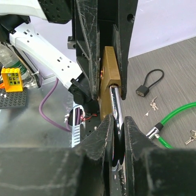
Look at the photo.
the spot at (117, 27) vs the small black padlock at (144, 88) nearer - The spot at (117, 27)
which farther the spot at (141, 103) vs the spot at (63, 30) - The spot at (63, 30)
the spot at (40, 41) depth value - 48.3 cm
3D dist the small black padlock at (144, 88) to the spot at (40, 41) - 33.3 cm
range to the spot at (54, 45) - 78.0 cm
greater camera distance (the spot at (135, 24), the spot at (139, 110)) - The spot at (135, 24)
